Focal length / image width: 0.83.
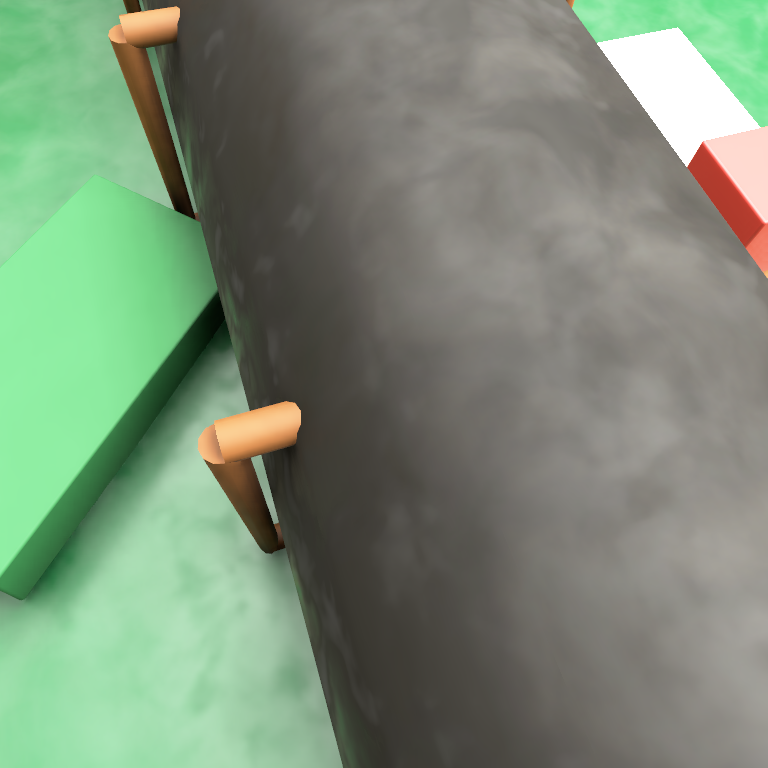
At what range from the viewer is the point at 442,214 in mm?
235

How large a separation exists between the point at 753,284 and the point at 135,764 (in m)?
0.369

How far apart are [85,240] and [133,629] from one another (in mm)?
254

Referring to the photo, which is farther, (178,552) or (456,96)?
(178,552)

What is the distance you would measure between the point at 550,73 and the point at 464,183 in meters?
0.073

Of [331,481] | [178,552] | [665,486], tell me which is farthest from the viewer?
[178,552]

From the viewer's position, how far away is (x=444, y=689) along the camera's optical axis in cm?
19.4

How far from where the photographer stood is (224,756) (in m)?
0.341

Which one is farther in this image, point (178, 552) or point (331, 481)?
point (178, 552)

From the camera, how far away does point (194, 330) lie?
1.390 feet

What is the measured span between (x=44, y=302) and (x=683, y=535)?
0.390 meters

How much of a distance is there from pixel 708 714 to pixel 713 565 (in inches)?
1.45

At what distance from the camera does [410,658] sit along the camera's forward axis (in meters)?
0.203

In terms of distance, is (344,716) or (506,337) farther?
(344,716)

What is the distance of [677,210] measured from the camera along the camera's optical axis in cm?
24.2

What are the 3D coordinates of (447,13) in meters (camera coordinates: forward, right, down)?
(0.273, 0.027, -0.157)

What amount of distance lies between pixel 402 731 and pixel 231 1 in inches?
13.32

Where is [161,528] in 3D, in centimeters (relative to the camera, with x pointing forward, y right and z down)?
(39.5, -13.6, 8.9)

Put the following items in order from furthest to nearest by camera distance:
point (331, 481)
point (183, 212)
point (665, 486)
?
point (183, 212) → point (331, 481) → point (665, 486)

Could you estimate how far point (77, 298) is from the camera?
414 mm

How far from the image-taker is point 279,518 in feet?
0.979

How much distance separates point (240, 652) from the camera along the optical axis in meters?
0.365

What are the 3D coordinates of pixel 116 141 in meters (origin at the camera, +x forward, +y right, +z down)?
(0.540, -0.224, -0.203)
